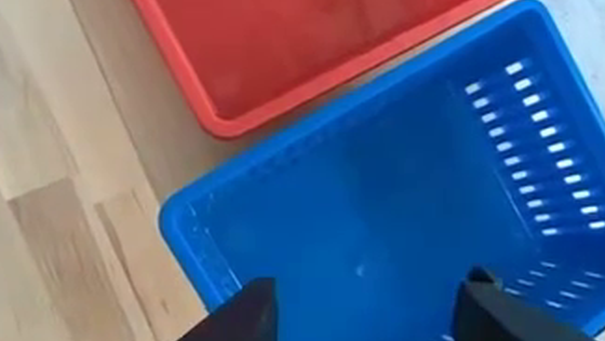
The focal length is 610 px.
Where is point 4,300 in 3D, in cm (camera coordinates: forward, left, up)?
(34.8, 17.3, -7.6)

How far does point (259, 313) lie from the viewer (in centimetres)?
8.6

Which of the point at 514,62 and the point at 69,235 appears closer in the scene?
the point at 514,62

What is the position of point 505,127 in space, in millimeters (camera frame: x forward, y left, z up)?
(257, -87, 18)

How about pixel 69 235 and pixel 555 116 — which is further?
pixel 69 235

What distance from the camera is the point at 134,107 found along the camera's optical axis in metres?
0.380

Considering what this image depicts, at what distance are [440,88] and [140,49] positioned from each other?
0.669ft

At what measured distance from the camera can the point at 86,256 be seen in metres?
0.363

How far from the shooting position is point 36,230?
1.169ft

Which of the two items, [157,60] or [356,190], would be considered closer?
[356,190]

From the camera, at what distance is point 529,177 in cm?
25.7

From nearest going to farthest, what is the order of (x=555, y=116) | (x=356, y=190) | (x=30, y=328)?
(x=555, y=116) → (x=356, y=190) → (x=30, y=328)

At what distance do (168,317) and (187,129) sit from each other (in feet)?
0.391

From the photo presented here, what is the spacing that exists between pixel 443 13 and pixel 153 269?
0.243 meters

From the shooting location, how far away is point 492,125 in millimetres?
262

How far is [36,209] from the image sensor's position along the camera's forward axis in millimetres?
358

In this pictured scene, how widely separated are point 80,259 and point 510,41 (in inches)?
10.66

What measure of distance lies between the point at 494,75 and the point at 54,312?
0.913ft

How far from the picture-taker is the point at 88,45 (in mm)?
376

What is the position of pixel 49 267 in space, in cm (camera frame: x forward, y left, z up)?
(35.6, 15.0, -5.8)

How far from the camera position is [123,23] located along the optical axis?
383mm

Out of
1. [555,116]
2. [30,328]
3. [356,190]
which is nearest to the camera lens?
[555,116]

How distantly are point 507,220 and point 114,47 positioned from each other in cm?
25.6
